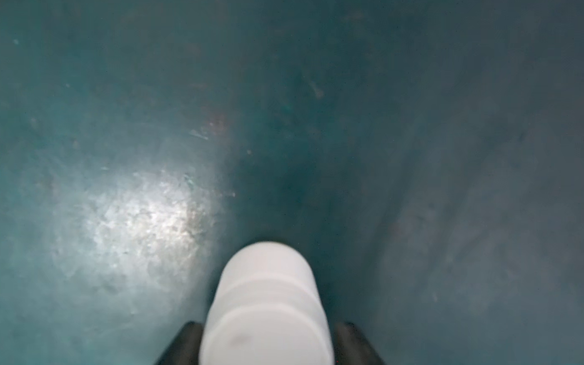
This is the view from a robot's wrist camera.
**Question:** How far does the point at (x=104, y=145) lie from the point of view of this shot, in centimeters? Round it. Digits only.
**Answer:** 9

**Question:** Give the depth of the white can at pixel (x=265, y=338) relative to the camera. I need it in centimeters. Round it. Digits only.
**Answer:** 7

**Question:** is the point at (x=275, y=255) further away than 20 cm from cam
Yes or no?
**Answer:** no

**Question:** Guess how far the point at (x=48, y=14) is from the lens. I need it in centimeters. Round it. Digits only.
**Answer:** 8

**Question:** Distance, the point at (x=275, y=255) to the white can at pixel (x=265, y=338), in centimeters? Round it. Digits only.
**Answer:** 3

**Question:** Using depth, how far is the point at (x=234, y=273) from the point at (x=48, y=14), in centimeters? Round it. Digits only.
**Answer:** 10

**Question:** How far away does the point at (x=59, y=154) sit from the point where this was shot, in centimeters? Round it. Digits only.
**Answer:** 9

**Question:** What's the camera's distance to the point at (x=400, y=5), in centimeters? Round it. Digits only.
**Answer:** 9

